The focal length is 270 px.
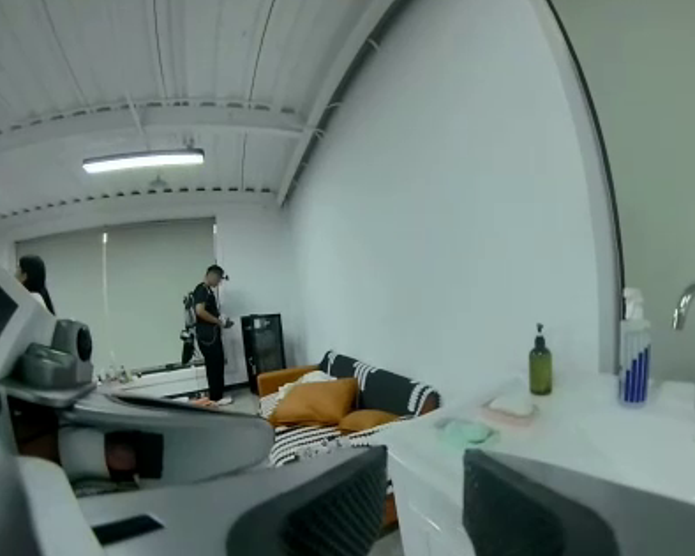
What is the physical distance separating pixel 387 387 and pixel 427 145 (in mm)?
1172

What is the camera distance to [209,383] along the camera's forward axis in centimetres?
318.2

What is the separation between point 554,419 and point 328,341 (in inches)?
85.74

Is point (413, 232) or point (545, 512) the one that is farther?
point (413, 232)

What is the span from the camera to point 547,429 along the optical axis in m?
0.345

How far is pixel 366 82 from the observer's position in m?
1.704

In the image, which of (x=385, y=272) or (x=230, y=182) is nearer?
(x=385, y=272)

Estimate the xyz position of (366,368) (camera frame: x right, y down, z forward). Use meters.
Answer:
(0.100, 0.554, 1.591)

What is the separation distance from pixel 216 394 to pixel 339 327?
2198mm

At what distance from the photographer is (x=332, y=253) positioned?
2247 millimetres

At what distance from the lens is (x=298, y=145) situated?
2.785 metres

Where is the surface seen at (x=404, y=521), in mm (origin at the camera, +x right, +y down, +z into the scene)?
(87, 505, 410)

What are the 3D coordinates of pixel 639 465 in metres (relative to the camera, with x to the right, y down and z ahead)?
(0.391, 0.257, 0.164)

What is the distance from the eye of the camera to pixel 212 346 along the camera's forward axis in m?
3.243

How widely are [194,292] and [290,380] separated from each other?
1902 millimetres

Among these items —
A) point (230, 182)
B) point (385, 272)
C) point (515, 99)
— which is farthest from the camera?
point (230, 182)

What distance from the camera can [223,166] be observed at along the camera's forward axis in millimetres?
3434

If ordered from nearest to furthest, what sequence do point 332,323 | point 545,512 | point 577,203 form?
point 545,512 < point 577,203 < point 332,323

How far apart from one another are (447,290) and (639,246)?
66.8 cm

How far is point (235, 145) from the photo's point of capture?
9.866ft

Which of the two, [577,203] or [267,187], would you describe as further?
[267,187]

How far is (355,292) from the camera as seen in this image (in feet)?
5.967

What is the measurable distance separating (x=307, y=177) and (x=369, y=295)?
77.88 inches
